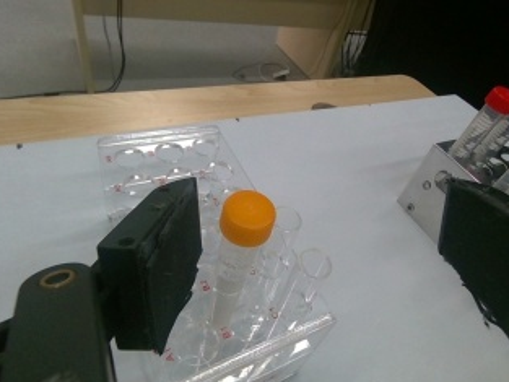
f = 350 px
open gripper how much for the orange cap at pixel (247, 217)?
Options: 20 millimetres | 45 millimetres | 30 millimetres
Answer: 20 millimetres
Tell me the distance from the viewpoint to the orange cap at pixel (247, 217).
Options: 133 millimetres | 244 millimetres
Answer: 133 millimetres
